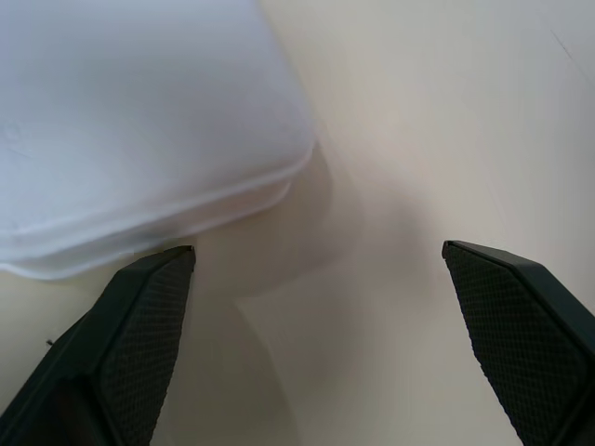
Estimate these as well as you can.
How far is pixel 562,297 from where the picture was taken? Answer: 6.6 cm
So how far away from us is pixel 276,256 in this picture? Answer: 10.4 cm
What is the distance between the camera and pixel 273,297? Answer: 10.1 cm
